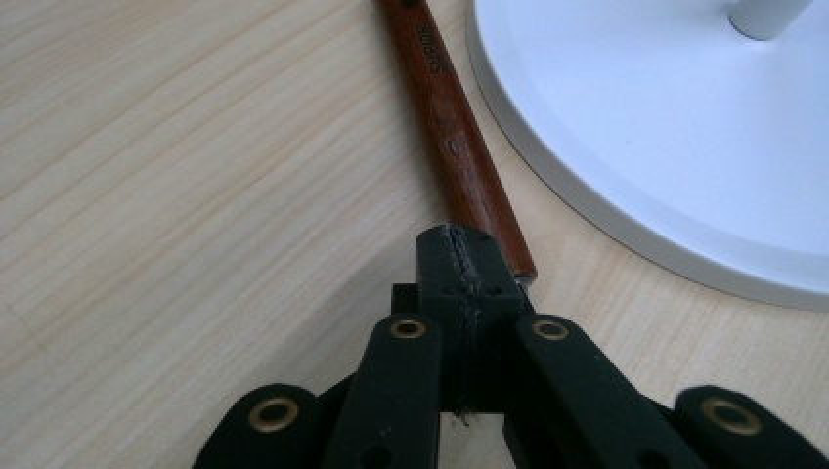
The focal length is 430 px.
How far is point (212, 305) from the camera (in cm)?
11.7
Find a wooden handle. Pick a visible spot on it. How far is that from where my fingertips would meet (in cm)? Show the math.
Where the fingertips would meet: at (450, 262), depth ≈ 11.4 cm
Wooden handle: at (476, 200), depth ≈ 9.8 cm
Ahead = object depth − fingertip depth = 9.8 − 11.4 = -1.6 cm
Right of the fingertips ≈ 0.5 cm
Down from the fingertips ≈ -1.5 cm
Distance = √(ahead² + right² + down²) = √((-1.6)² + 0.5² + (-1.5)²) = 2.2 cm
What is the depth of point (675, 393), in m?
0.11
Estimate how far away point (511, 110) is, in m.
0.13
